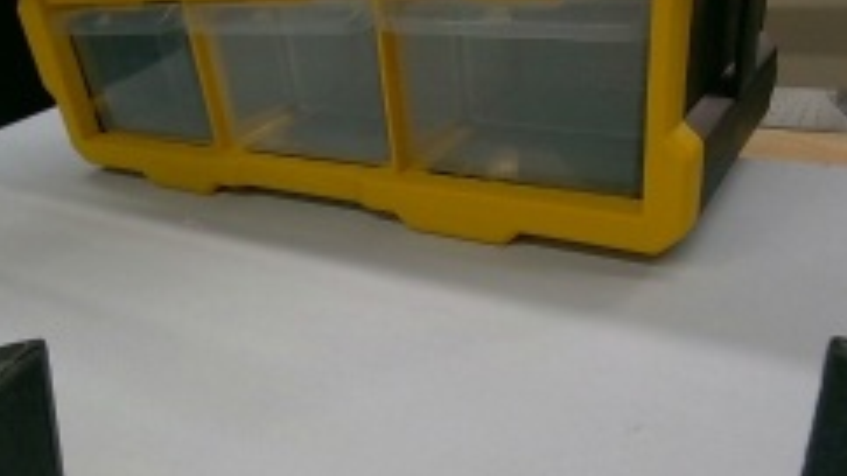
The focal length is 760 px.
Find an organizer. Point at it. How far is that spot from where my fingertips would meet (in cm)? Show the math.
Where the fingertips would meet: pixel (422, 373), depth ~ 11.2 cm
Organizer: pixel (474, 61), depth ~ 31.4 cm
Ahead = object depth - fingertip depth = 31.4 - 11.2 = 20.2 cm
Right of the fingertips ~ 3.8 cm
Down from the fingertips ~ -11.4 cm
Distance = sqrt(ahead**2 + right**2 + down**2) = sqrt(20.2**2 + 3.8**2 + (-11.4)**2) = 23.5 cm
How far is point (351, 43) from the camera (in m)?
0.344
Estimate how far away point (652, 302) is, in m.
0.283
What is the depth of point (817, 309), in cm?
26.4
